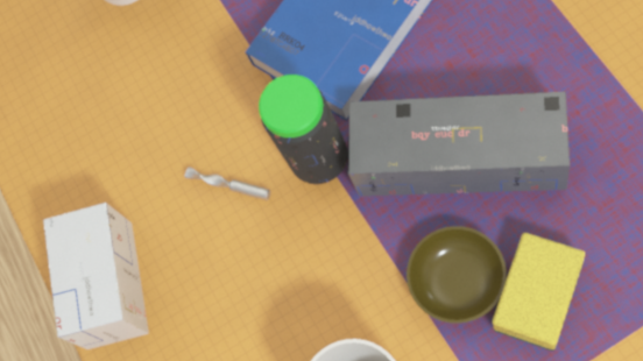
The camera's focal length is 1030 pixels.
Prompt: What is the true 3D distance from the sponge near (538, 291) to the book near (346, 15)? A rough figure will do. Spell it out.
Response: Thirty-five centimetres

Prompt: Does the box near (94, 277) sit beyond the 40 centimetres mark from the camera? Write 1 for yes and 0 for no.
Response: 1

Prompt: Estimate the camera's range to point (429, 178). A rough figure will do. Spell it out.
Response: Ninety-nine centimetres

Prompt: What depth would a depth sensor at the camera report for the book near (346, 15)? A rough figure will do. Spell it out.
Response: One hundred eight centimetres

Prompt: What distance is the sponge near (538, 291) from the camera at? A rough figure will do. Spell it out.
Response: Ninety-four centimetres

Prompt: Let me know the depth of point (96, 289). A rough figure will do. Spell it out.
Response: Ninety-nine centimetres

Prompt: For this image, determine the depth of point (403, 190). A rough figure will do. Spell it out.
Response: One hundred two centimetres

